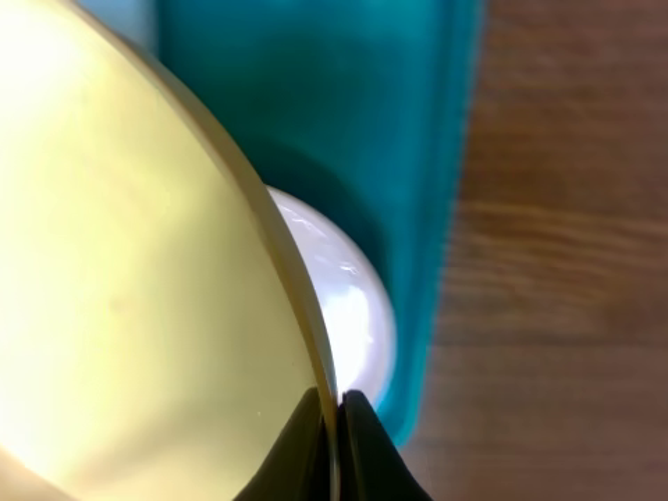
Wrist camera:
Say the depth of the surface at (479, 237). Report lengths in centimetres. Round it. 23 centimetres
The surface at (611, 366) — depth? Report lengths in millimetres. 262 millimetres
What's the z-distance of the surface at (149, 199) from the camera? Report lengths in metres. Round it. 0.11 metres
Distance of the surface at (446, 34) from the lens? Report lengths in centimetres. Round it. 19 centimetres
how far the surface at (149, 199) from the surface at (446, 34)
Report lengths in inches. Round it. 6 inches
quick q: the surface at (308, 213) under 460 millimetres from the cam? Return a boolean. True
